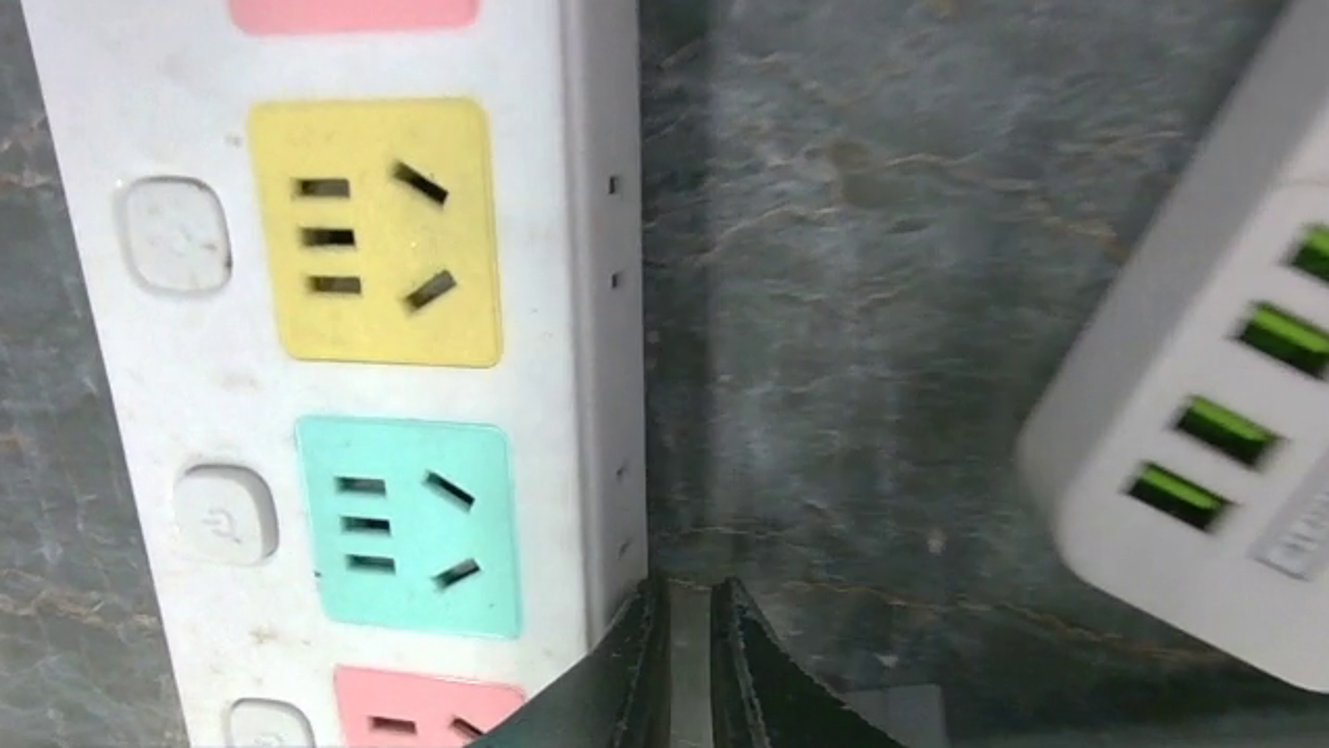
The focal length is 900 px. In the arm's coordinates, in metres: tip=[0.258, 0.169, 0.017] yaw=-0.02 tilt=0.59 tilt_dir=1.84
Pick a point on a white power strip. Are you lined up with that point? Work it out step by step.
White power strip: at (350, 169)
Where the gripper would land: (702, 569)
Gap right in the picture ≈ -0.039 m
Gap up in the picture ≈ 0.066 m
Picture right, in the arm's axes = (cos(yaw), sin(yaw)) = (cos(-0.02), sin(-0.02)) = (1.000, -0.020)
Picture up, in the arm's axes = (-sin(yaw), cos(yaw)) = (0.020, 1.000)
Move = gap right × picture right + gap up × picture up = -0.039 × (1.000, -0.020) + 0.066 × (0.020, 1.000) = (-0.038, 0.067) m
Goal = tip + move = (0.258, 0.169) + (-0.038, 0.067) = (0.220, 0.236) m
Length of the move = √((-0.038)² + 0.067²) = 0.077 m
Lined up (within 0.02 m)? 0.077 ≥ 0.02, so no
